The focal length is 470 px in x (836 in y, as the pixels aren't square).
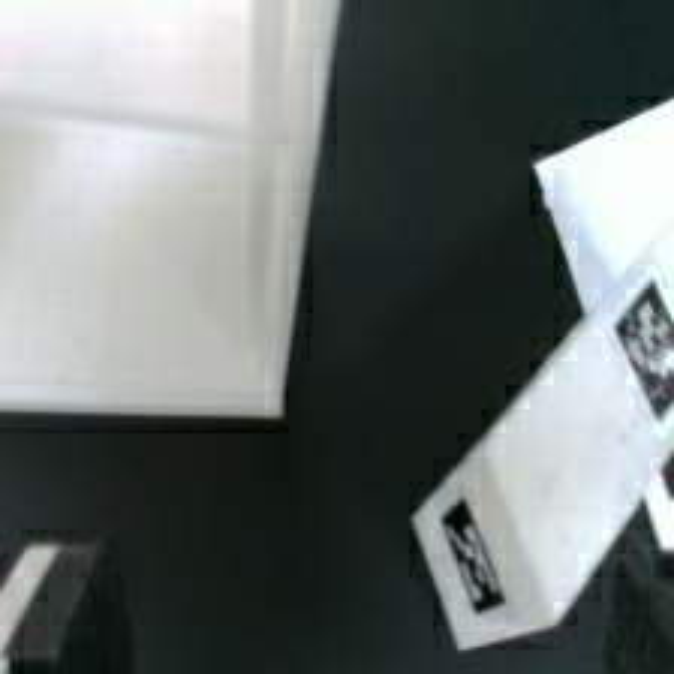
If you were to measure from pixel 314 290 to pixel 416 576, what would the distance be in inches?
2.84

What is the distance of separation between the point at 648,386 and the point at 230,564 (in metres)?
0.133

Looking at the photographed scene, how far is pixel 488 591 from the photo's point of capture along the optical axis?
14.0 centimetres

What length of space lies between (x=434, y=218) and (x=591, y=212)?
8.0 cm

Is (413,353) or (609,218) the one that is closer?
(413,353)

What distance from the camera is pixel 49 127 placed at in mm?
181

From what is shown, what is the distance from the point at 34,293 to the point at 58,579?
0.118 metres

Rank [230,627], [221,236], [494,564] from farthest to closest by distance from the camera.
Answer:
[221,236] > [230,627] > [494,564]

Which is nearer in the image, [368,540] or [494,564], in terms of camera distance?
[494,564]

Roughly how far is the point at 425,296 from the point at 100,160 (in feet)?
0.428

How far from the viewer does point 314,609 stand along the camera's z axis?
162mm

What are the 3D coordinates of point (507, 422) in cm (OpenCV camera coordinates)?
(4.4, 1.4, 12.8)

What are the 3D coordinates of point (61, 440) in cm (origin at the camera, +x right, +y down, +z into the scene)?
(-9.3, 2.0, 15.9)

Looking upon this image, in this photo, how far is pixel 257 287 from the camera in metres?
0.182

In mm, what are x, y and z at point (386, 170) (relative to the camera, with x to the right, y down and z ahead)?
(20, -40, 208)

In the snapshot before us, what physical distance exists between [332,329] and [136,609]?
3.40 inches

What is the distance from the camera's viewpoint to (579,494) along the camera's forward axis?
12.5 centimetres

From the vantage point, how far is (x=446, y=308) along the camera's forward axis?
19.8 centimetres

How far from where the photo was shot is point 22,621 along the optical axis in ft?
0.210

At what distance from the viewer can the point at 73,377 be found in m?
0.162

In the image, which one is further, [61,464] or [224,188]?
[224,188]

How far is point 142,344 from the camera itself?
16.8cm

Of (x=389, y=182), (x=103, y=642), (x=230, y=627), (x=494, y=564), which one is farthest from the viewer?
(x=389, y=182)
